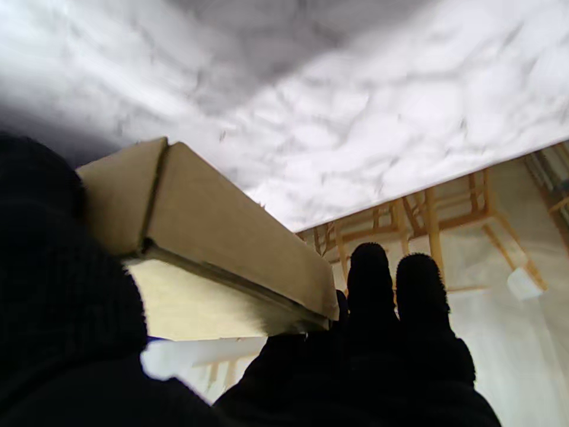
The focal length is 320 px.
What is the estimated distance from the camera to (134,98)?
221mm

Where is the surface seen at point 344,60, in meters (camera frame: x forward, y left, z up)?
(0.203, -0.038, 0.095)

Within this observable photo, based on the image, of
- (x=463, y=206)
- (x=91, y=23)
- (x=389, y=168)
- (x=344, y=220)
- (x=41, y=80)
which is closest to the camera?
(x=91, y=23)

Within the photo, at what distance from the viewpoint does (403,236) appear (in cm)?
61.4

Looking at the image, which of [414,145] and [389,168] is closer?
[414,145]

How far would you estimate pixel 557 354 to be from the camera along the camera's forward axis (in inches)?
17.80

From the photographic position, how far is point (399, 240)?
0.62m

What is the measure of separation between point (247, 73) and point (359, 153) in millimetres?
142

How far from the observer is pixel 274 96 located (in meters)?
0.23

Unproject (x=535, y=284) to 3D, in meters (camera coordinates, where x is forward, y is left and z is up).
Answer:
(0.493, -0.408, -0.115)

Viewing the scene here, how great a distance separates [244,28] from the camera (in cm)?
18.0

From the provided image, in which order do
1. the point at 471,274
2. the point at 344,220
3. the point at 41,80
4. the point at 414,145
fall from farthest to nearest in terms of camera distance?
the point at 344,220, the point at 471,274, the point at 414,145, the point at 41,80

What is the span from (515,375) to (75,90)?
2.089ft

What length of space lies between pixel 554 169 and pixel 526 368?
348 mm

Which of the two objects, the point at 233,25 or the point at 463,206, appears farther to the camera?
the point at 463,206

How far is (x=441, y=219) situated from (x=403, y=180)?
0.28m

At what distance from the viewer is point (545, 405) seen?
43.9cm

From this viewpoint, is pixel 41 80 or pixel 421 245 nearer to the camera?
pixel 41 80

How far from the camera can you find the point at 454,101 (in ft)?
0.81

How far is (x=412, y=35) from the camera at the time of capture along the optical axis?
0.19 m

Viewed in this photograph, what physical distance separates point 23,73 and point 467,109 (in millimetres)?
304

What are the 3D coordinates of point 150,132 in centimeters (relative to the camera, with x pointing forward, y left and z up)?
(25.5, 10.1, 6.1)

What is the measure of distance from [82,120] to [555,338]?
2.140 feet
